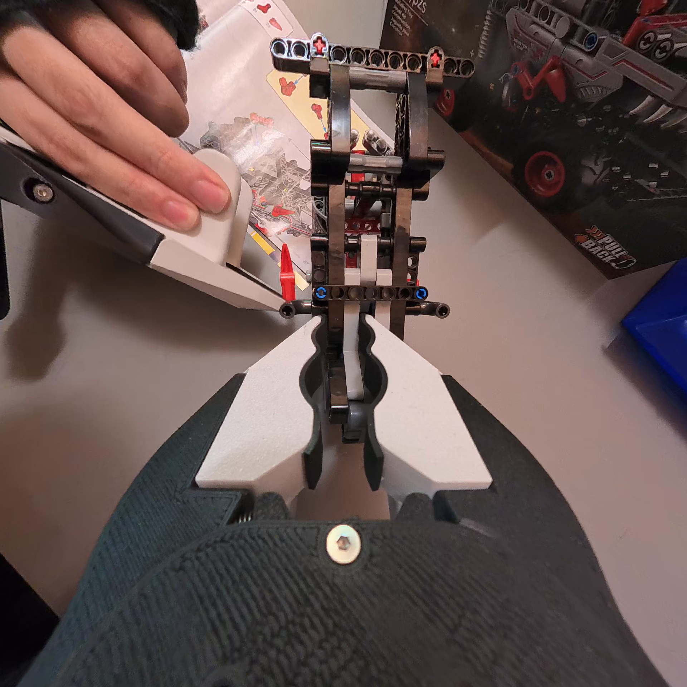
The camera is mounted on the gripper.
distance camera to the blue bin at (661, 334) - 19 centimetres.
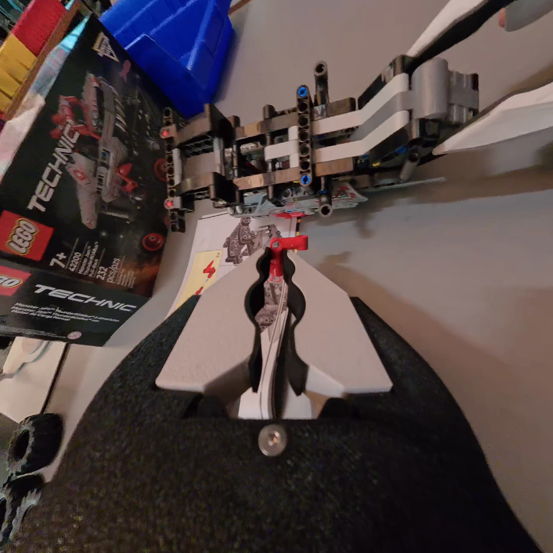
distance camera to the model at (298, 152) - 13 centimetres.
